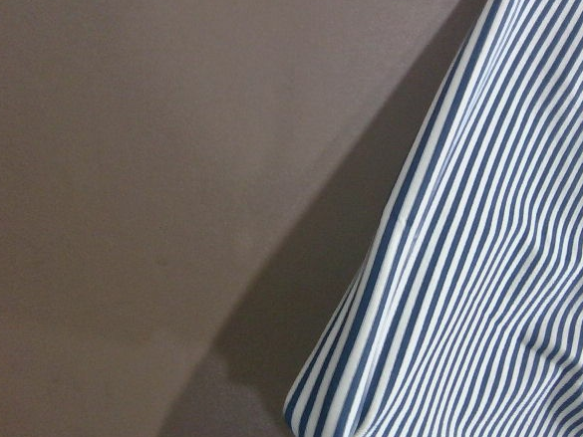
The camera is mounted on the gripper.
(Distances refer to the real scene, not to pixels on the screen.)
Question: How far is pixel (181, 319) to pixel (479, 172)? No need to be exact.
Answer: 14 centimetres

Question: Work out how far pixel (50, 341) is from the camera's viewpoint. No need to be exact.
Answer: 18 centimetres

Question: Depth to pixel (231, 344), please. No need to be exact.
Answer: 19 centimetres

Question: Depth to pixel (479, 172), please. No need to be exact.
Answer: 20 centimetres

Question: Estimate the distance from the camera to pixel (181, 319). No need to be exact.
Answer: 19 centimetres

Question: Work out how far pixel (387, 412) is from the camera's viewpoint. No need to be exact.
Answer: 18 centimetres

